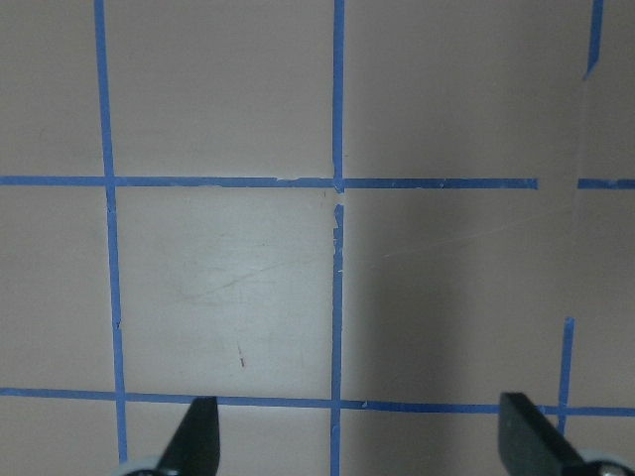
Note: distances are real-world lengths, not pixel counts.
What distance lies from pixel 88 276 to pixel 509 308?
0.45m

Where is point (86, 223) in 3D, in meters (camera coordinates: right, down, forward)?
(-0.248, -0.017, 0.488)

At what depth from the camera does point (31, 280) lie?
501 millimetres

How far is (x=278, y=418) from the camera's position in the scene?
0.51 meters

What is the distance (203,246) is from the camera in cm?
48.4

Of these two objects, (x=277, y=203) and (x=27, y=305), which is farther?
(x=27, y=305)

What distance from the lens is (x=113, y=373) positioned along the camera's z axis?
1.672ft

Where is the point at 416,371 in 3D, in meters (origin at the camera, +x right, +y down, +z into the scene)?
(0.102, 0.140, 0.489)

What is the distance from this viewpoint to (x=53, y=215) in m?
0.49

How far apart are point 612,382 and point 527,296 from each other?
0.429ft

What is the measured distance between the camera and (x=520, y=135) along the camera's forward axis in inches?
17.72

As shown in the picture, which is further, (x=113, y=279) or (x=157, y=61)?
(x=113, y=279)

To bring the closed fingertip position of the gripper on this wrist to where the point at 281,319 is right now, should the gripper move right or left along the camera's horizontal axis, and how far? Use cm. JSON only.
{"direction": "left", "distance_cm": 5.4}

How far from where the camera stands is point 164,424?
1.688 ft

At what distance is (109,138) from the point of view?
1.557 ft

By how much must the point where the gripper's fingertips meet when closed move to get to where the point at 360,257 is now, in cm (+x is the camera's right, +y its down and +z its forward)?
(2.9, -3.9, 31.5)

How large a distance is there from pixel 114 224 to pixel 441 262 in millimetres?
344

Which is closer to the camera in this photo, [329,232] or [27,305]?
[329,232]

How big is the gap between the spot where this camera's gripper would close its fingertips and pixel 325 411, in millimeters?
365

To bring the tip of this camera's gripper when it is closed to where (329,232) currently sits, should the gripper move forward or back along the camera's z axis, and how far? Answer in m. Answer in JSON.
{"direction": "forward", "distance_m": 0.314}

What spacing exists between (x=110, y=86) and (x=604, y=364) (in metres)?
0.58

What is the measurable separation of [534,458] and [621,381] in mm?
451

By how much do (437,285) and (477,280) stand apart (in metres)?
0.04

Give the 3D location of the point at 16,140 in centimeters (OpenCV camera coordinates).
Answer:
(-31.8, -10.4, 48.1)

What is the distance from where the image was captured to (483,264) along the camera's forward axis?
0.47m
